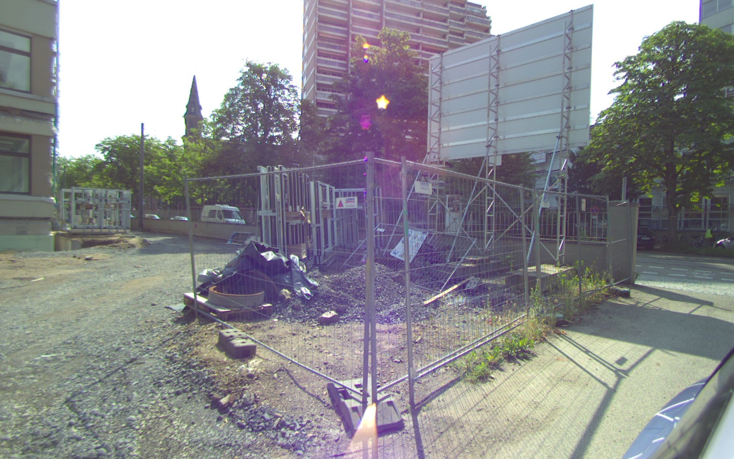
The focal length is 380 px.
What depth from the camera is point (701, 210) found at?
3197cm

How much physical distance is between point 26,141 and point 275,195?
15731 mm

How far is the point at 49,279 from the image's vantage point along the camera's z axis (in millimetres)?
8552

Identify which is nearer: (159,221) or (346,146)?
(346,146)

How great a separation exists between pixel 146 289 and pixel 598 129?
27.7 m

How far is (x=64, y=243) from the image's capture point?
17473mm

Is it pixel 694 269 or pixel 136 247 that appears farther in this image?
pixel 136 247

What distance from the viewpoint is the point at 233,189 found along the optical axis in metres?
3.92

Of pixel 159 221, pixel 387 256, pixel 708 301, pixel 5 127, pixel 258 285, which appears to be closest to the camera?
pixel 258 285

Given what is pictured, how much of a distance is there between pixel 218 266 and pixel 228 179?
8.59 feet

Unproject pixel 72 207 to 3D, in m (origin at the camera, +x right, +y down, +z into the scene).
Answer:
(-17.33, -1.23, 22.20)

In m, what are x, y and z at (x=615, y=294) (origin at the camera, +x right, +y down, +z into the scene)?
(5.09, 1.27, 7.91)

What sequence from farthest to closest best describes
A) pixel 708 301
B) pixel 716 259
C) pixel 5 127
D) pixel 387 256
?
pixel 716 259
pixel 5 127
pixel 387 256
pixel 708 301

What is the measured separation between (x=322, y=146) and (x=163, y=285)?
1366 centimetres

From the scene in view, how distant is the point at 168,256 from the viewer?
1399 cm

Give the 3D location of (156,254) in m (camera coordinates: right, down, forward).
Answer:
(-8.11, 0.92, 14.58)

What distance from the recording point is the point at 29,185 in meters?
16.4

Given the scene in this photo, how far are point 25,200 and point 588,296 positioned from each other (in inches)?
832

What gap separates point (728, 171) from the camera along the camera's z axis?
26129 millimetres

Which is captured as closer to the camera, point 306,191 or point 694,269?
point 306,191

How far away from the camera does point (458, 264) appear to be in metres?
9.80

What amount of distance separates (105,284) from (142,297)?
6.85ft

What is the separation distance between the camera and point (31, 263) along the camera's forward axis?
11039 millimetres
